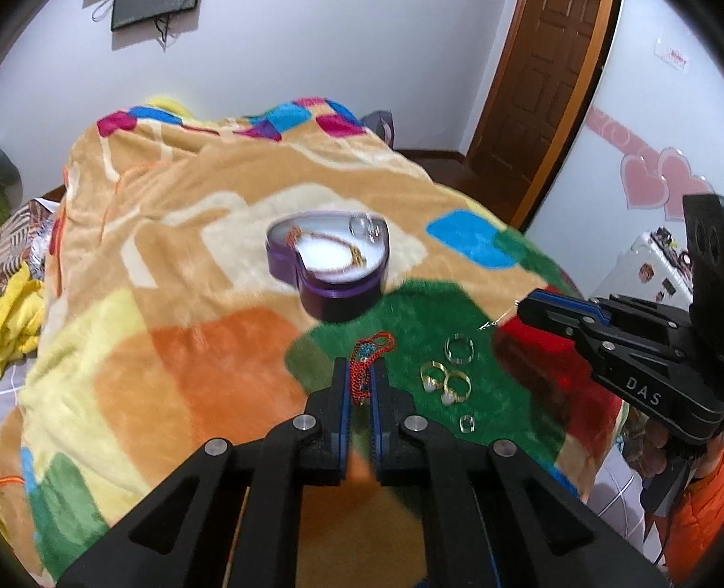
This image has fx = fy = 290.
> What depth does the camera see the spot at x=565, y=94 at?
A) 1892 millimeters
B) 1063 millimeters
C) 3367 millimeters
B) 1063 millimeters
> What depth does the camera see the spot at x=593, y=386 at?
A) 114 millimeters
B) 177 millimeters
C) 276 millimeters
B) 177 millimeters
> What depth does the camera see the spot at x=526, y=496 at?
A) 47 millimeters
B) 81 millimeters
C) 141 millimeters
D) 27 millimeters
A) 47 millimeters
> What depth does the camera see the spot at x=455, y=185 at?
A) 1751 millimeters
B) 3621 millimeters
A) 1751 millimeters
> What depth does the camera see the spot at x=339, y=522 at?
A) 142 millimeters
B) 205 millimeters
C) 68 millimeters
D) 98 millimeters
D) 98 millimeters
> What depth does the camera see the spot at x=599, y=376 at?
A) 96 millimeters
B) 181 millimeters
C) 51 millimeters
A) 96 millimeters
